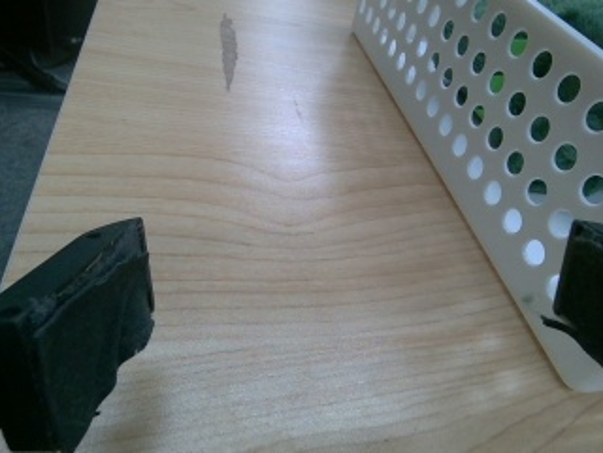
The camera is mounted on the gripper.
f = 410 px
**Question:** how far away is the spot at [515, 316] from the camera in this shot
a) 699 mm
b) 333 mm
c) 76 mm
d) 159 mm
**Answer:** d

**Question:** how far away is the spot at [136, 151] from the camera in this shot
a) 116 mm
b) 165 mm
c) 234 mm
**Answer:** b

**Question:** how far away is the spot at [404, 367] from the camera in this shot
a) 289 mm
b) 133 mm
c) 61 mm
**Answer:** b

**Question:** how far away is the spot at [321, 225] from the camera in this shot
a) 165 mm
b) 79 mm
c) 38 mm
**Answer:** a

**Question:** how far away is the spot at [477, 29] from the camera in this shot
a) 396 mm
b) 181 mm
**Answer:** b

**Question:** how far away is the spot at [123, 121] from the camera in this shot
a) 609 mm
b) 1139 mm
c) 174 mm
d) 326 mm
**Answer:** c

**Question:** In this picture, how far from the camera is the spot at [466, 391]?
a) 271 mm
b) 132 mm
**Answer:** b

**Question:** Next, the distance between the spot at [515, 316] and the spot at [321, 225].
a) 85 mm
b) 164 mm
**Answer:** a

